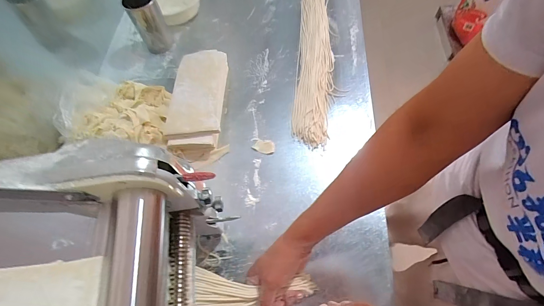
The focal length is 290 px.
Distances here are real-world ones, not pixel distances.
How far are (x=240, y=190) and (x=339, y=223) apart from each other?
29.3 centimetres

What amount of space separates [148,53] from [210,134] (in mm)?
410

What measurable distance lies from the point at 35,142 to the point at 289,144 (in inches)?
24.57

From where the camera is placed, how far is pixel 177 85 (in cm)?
75.3

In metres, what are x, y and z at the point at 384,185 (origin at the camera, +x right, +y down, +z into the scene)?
(0.157, 0.045, 0.402)

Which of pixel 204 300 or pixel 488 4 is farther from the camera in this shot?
pixel 488 4

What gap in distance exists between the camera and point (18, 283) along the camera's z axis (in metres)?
0.268

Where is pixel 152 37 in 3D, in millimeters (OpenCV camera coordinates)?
(-359, -346, 869)

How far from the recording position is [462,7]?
1794 millimetres

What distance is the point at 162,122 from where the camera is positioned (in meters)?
0.731

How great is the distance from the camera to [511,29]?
23.9 cm

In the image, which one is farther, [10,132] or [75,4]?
[75,4]

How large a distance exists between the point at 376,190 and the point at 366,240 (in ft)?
0.800

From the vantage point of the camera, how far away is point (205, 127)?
69.4 cm

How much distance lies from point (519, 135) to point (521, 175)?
0.038m

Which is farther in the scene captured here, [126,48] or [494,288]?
[126,48]

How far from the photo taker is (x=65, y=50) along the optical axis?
2.885 feet

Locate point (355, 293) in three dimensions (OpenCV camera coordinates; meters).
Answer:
(0.162, 0.273, 0.561)

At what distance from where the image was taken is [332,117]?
0.810 metres

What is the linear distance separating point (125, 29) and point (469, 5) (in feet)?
6.248

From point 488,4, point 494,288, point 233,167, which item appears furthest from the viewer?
point 488,4

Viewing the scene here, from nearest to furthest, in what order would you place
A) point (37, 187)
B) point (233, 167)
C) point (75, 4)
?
1. point (37, 187)
2. point (233, 167)
3. point (75, 4)

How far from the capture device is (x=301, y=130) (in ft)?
2.414
